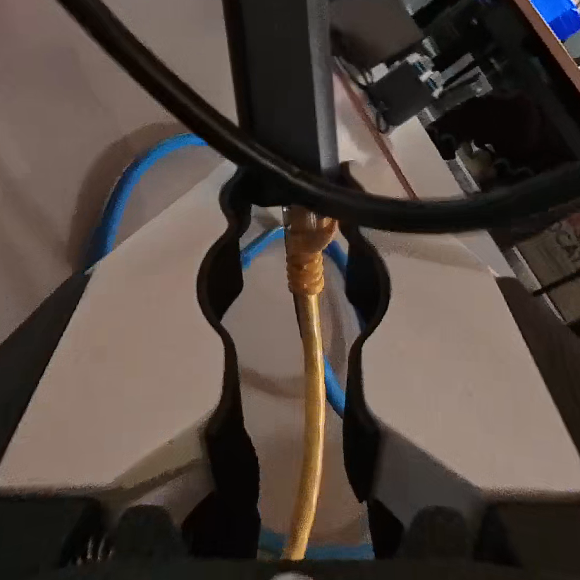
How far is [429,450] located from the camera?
0.070 metres

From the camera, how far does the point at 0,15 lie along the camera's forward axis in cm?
20.9

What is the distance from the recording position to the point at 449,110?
7.297ft

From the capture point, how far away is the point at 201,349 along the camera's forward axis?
83mm

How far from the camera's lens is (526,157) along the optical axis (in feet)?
5.146

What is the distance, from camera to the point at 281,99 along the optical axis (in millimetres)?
111

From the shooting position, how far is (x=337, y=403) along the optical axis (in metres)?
0.256
